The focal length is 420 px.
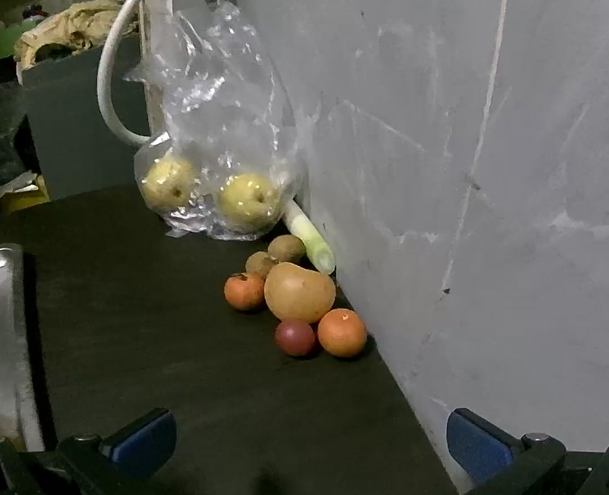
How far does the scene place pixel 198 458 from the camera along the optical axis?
206mm

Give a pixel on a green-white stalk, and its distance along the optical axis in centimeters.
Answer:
(312, 242), 34.5 centimeters

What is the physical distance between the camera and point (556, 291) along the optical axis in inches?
5.00

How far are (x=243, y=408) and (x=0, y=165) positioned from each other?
5.418ft

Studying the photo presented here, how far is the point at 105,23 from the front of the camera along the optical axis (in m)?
1.111

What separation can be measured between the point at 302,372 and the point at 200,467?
0.298 feet

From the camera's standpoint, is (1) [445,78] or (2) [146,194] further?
(2) [146,194]

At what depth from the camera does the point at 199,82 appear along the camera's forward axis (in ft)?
1.141

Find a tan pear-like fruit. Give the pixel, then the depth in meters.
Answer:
(300, 292), 0.277 meters

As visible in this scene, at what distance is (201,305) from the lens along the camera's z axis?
12.26 inches

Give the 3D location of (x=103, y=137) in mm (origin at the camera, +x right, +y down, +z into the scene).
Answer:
(-536, -312, 1019)

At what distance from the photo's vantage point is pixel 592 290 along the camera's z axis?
4.38 inches

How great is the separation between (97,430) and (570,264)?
258 mm

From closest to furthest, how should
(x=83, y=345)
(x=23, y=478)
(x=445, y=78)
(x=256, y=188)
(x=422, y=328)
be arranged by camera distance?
(x=23, y=478) < (x=445, y=78) < (x=422, y=328) < (x=83, y=345) < (x=256, y=188)

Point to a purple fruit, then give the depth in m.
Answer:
(296, 338), 0.263 m

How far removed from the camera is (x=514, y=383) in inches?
5.98

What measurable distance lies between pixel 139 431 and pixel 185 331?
19.1cm

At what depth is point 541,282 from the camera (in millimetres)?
134

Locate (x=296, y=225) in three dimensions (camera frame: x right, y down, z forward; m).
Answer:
(-0.007, -0.019, 0.367)

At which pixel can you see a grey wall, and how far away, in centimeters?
(559, 149), 11.8 centimeters
